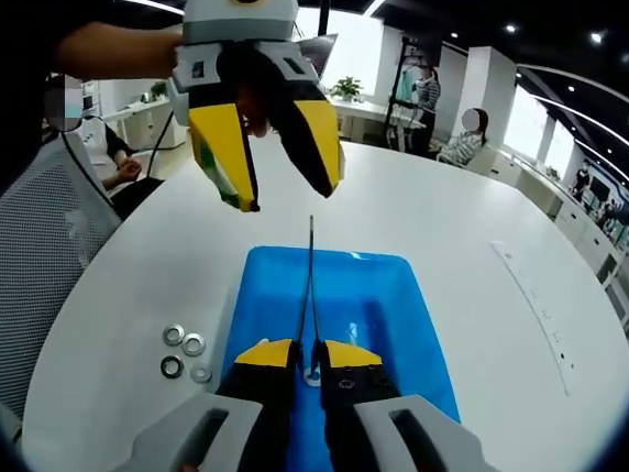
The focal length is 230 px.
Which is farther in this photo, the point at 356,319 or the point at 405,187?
the point at 405,187

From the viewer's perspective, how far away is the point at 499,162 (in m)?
2.442

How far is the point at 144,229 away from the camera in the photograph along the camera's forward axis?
239mm

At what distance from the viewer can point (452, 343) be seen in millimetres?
170

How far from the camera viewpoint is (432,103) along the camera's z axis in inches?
61.82

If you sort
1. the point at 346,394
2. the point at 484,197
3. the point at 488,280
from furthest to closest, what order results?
the point at 484,197, the point at 488,280, the point at 346,394

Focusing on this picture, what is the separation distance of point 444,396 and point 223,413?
0.113 meters

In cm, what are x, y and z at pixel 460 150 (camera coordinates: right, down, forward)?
(119.4, -70.2, 154.0)

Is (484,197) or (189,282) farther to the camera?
(484,197)

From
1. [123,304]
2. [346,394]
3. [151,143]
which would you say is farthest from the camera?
[151,143]

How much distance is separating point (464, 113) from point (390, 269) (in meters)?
2.178

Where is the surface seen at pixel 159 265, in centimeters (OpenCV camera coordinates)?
(-15.8, 3.0, 19.9)

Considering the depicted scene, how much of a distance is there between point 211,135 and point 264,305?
0.461 feet

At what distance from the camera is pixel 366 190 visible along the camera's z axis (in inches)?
15.53

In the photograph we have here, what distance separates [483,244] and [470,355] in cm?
22.6

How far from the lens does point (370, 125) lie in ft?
8.223

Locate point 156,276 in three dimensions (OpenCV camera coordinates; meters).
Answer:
(-0.155, 0.040, 0.188)

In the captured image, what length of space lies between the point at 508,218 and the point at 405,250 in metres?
0.409

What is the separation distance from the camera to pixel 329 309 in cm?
18.9

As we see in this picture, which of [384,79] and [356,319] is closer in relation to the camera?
[356,319]

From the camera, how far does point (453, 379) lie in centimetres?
14.1

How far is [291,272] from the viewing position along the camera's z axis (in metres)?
0.175

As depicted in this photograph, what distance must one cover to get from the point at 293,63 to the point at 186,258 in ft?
0.666
